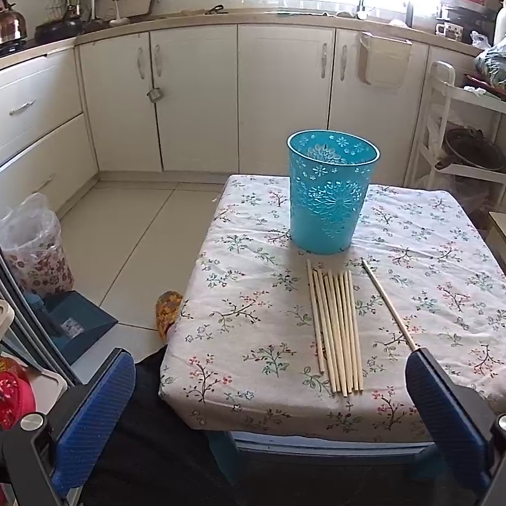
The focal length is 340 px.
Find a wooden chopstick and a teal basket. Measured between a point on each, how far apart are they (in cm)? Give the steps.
Wooden chopstick: pixel (366, 265), depth: about 49.5 cm
Teal basket: pixel (332, 211), depth: about 45.7 cm
Gap across the image: about 9.6 cm
Depth gap = 49.5 - 45.7 = 3.8 cm
Straight-line distance = sqrt(gap across the image^2 + depth gap^2) = sqrt(9.6^2 + 3.8^2) = 10.3 cm
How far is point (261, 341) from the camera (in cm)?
38.3
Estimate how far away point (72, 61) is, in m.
1.12
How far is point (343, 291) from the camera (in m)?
0.45
